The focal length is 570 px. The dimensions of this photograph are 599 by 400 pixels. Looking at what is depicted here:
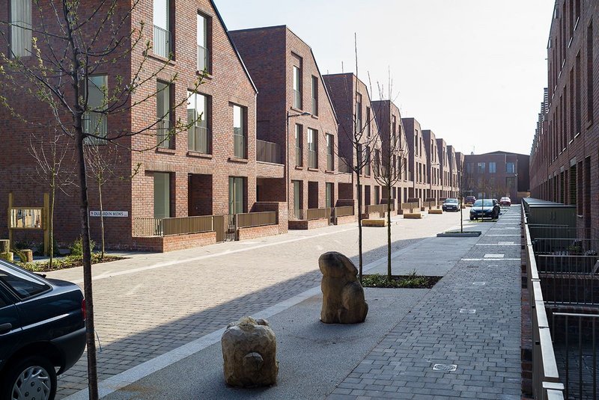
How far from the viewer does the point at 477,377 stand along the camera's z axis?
5.47 m

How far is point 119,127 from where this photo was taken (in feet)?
60.8

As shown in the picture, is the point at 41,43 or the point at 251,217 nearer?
the point at 41,43

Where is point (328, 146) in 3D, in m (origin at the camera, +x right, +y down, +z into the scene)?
(1.93, -3.61, 38.00)

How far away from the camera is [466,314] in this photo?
8414 millimetres

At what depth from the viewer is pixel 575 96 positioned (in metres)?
17.6

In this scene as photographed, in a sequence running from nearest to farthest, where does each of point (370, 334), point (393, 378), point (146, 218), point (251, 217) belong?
point (393, 378) < point (370, 334) < point (146, 218) < point (251, 217)

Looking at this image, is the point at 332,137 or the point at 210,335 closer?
the point at 210,335

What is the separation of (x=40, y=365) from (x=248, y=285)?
702cm

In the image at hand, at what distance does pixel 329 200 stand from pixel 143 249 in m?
22.2

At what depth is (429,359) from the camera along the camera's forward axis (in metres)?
6.11

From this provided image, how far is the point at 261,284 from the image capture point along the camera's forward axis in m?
11.9

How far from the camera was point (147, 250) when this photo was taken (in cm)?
1814

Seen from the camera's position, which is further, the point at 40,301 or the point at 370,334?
the point at 370,334

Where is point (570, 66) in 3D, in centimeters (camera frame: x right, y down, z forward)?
(879, -435, 1845)

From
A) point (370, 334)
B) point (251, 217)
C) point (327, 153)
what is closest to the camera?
point (370, 334)

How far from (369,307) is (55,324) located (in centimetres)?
541

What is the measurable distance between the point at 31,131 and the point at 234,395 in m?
17.8

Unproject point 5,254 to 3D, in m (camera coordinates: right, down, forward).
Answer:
(-7.56, 1.41, 14.61)

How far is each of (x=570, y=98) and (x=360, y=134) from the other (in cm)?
1095

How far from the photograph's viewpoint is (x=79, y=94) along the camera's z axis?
504cm

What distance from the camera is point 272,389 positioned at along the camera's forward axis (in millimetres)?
5336

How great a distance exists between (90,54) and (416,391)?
407cm
